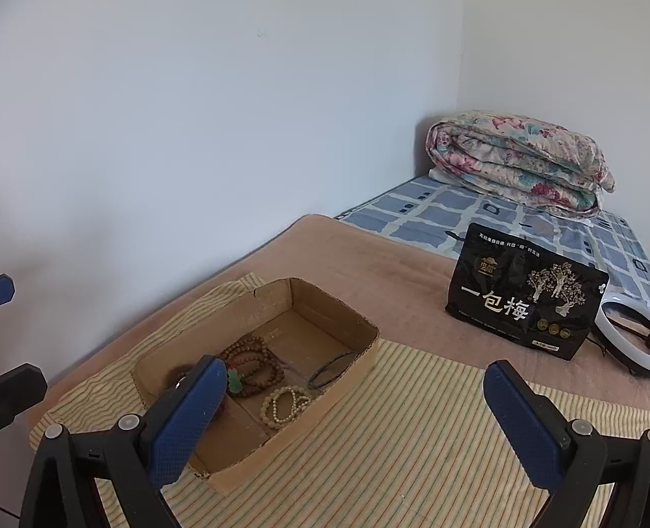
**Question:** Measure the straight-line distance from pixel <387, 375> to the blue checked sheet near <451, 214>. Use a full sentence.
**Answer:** The straight-line distance between pixel <387, 375> and the blue checked sheet near <451, 214> is 62.8 cm.

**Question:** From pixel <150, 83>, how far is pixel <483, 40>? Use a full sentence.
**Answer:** The actual distance between pixel <150, 83> and pixel <483, 40> is close to 155.1 cm.

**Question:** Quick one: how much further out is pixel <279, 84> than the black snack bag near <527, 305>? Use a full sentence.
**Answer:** The difference in camera distance, pixel <279, 84> minus the black snack bag near <527, 305>, is 15.2 cm.

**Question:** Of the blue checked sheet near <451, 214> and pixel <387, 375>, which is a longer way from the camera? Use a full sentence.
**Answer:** Of the blue checked sheet near <451, 214> and pixel <387, 375>, the more distant from the viewpoint is the blue checked sheet near <451, 214>.

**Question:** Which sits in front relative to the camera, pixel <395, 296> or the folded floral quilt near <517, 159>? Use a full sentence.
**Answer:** Comparing pixel <395, 296> and the folded floral quilt near <517, 159>, the smaller distance from the camera belongs to pixel <395, 296>.

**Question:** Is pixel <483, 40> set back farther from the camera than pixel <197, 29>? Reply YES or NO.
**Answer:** YES.

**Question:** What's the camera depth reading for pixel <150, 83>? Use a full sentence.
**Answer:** Looking through the camera, pixel <150, 83> is about 34.3 cm away.

